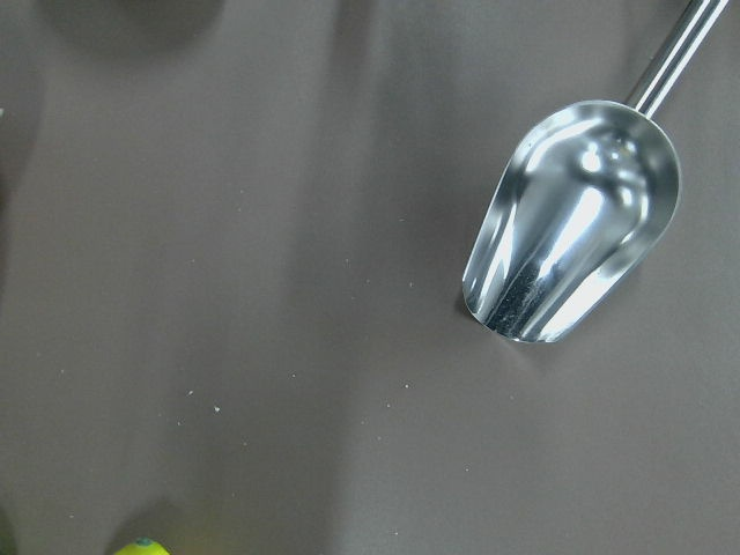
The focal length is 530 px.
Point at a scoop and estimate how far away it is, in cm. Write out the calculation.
Pixel: (572, 220)
Edge pixels: (533, 127), (679, 200)
Span in pixels = sqrt((679 - 533)^2 + (200 - 127)^2) = 163 px
Real span ≈ 9.2 cm
Depth = focal length * real span / span in pixels = 530 * 9.2 / 163 = 29.9 cm
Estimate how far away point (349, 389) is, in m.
0.329
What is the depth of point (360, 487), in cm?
32.1
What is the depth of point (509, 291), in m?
0.320
